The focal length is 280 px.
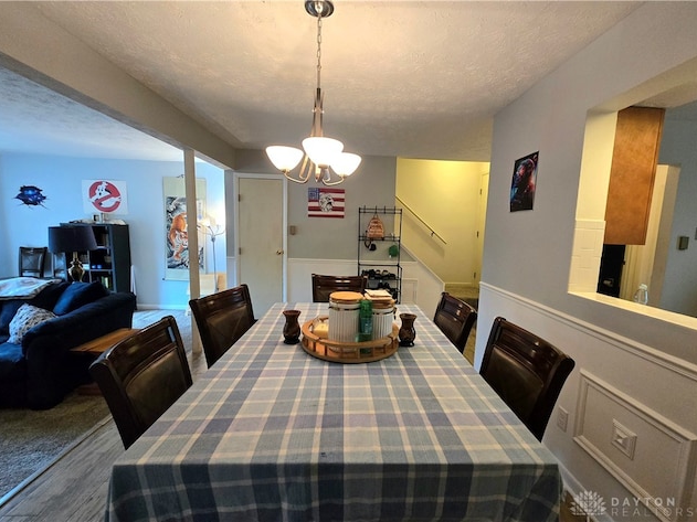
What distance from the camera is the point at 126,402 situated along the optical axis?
84 cm

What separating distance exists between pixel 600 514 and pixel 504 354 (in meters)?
0.96

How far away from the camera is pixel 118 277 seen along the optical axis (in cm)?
416

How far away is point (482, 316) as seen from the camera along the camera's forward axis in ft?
8.36

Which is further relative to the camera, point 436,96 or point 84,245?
point 84,245

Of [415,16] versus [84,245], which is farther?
[84,245]

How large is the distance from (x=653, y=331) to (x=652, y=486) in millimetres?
619

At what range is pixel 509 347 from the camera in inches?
46.2

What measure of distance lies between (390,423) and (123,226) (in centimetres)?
493

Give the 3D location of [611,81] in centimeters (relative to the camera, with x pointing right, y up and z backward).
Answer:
(125, 86, -135)

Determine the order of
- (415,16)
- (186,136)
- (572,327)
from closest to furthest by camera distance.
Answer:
(415,16)
(572,327)
(186,136)

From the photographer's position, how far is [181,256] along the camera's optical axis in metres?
4.42

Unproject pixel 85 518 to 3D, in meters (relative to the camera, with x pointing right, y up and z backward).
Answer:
(-1.21, -1.19, -1.29)

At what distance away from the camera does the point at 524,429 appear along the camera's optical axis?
2.58 ft

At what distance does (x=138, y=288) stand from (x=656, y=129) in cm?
596

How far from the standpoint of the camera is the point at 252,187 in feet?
12.8

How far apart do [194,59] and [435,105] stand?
5.58 feet

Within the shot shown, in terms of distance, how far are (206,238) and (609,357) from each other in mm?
4711

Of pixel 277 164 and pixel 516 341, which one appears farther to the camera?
pixel 277 164

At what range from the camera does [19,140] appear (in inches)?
134

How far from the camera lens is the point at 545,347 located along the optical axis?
1005 mm

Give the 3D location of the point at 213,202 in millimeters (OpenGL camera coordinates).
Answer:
(-2117, 917, -4415)

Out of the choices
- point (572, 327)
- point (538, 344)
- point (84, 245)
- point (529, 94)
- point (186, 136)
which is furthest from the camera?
point (84, 245)
